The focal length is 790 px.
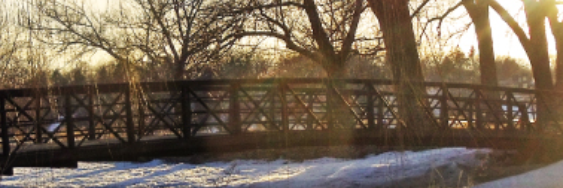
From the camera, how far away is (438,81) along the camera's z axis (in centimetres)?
789

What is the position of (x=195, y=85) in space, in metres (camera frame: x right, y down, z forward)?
(-1.52, -0.15, 14.04)

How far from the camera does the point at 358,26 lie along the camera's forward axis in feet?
24.5

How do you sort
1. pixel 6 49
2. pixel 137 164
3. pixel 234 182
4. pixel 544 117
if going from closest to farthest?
1. pixel 6 49
2. pixel 544 117
3. pixel 234 182
4. pixel 137 164

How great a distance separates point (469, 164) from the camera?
21.0 meters

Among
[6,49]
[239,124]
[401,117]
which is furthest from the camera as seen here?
[239,124]

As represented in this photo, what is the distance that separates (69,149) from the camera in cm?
1373

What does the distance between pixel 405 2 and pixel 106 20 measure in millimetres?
4184

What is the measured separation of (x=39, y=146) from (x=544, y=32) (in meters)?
12.4

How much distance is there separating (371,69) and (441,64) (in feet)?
4.96

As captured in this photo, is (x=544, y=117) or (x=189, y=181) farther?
(x=189, y=181)

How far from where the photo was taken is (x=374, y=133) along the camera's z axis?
47.5ft

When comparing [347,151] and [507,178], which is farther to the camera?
[347,151]

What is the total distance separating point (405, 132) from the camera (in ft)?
23.5

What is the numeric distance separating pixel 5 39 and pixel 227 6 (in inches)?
246

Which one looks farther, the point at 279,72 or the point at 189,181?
the point at 189,181

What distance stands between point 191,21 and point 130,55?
8.97 metres

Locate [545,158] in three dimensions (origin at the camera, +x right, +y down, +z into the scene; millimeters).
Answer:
(6343, 1554, 18992)

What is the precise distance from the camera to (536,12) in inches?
734

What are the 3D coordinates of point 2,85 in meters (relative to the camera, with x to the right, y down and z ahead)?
(-2.05, -0.06, 5.83)

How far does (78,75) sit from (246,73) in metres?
12.0

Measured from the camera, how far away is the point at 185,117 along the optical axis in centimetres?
1467

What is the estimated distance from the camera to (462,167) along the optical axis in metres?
20.4
